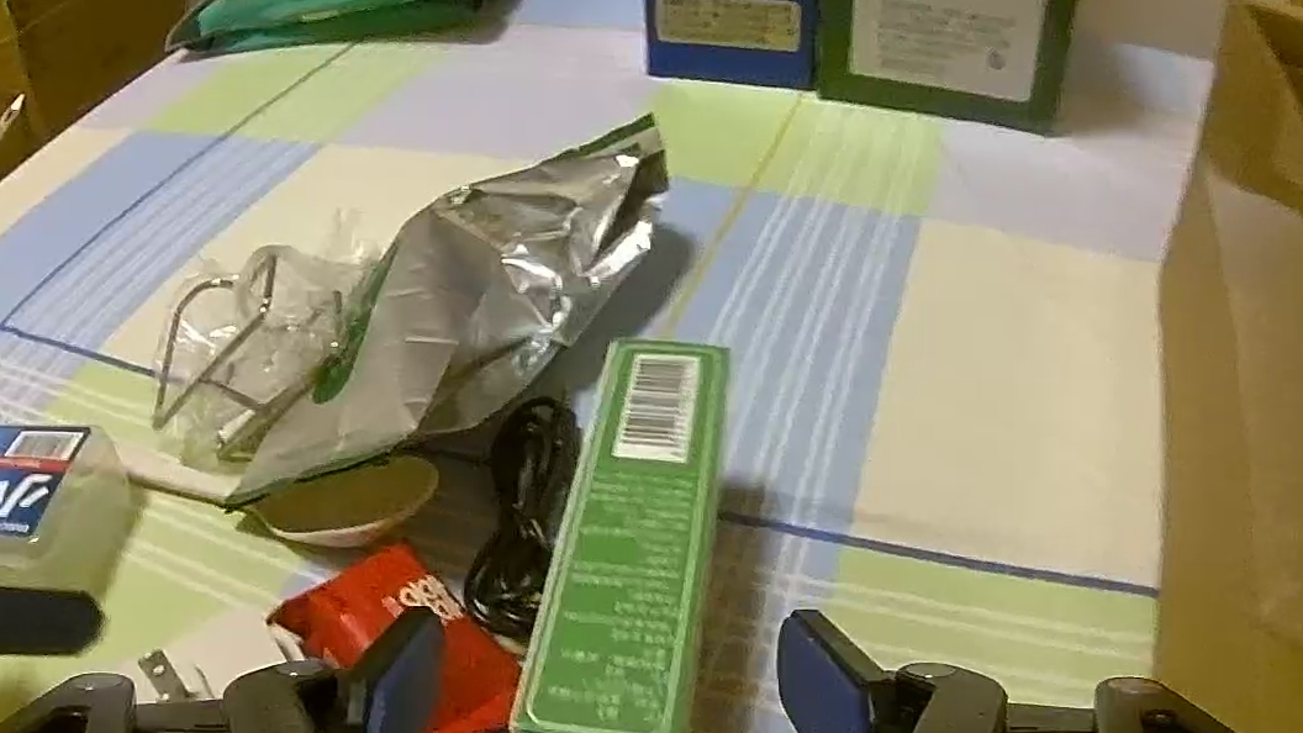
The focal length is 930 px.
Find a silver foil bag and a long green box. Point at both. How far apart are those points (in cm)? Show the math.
Silver foil bag: pixel (476, 306), depth ≈ 26.2 cm
Long green box: pixel (623, 590), depth ≈ 17.4 cm
Gap in the image plane ≈ 7.5 cm
Depth gap = 26.2 - 17.4 = 8.8 cm
Straight-line distance = √(gap in the image plane² + depth gap²) = √(7.5² + 8.8²) = 11.6 cm
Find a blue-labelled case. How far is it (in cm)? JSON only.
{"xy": [5, 497], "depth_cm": 23.1}
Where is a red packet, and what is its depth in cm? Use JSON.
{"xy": [469, 683], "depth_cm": 21.0}
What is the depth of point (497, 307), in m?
0.270
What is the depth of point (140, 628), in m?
0.234
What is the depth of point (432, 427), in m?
0.227
